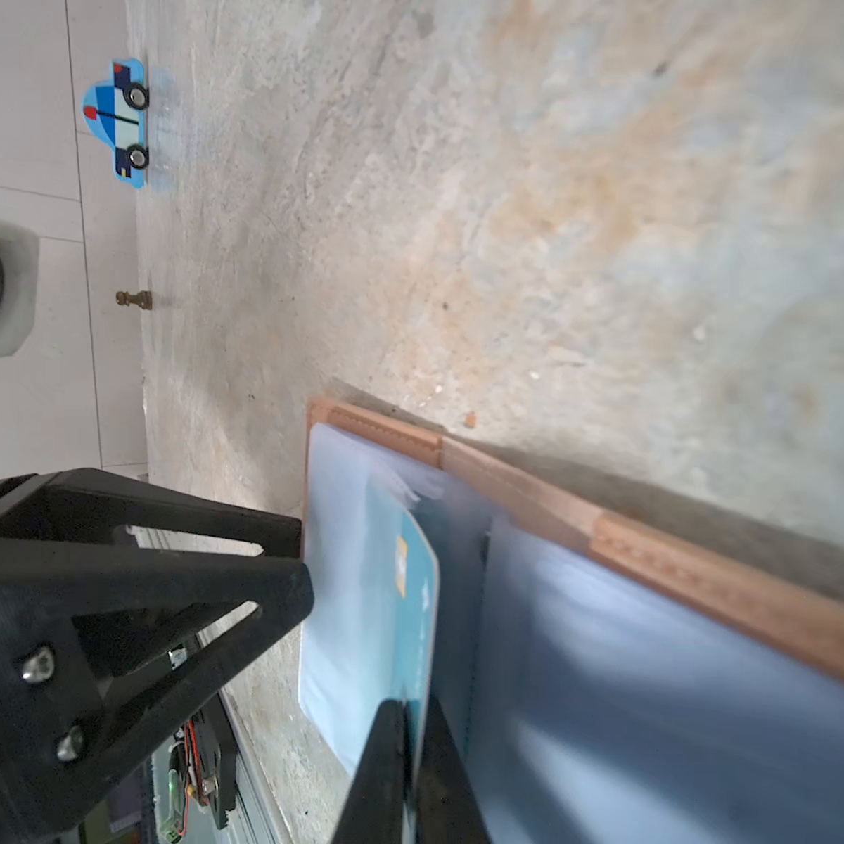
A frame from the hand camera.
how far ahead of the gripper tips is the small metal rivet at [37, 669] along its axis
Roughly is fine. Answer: 12 millimeters.
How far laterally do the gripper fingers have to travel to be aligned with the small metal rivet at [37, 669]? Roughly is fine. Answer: Left by 78 millimeters.
